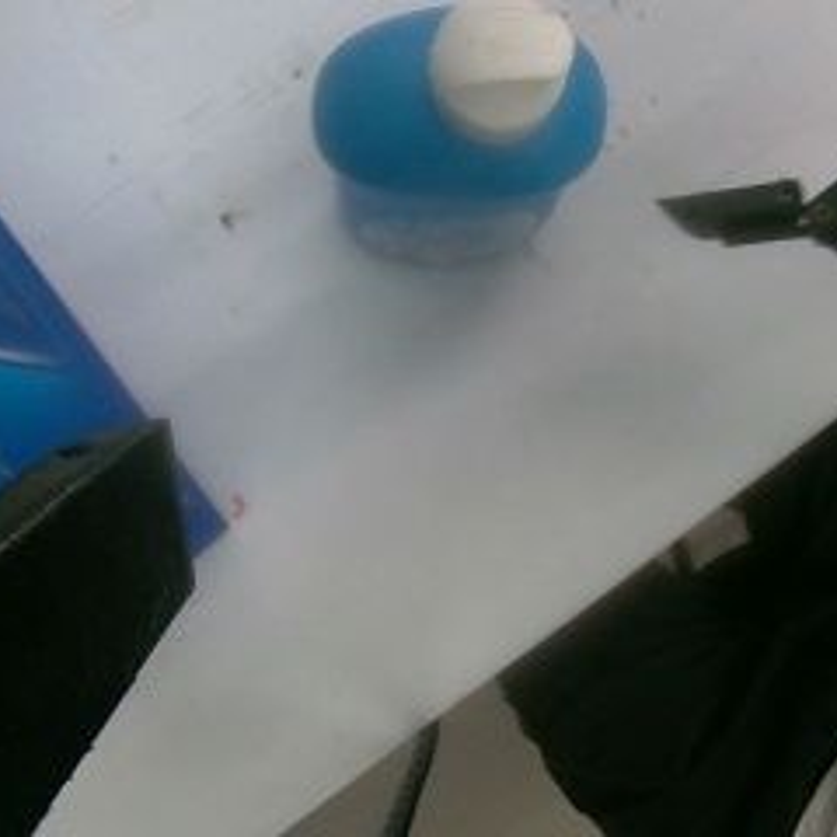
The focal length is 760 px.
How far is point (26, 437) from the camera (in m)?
0.240
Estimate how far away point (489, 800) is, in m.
0.989
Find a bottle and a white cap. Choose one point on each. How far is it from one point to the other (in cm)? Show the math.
Bottle: at (458, 102), depth ≈ 18.1 cm
White cap: at (503, 43), depth ≈ 17.3 cm
Gap across the image ≈ 1.5 cm
Depth gap = 18.1 - 17.3 = 0.8 cm
Straight-line distance = √(gap across the image² + depth gap²) = √(1.5² + 0.8²) = 1.7 cm
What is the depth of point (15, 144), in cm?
34.2
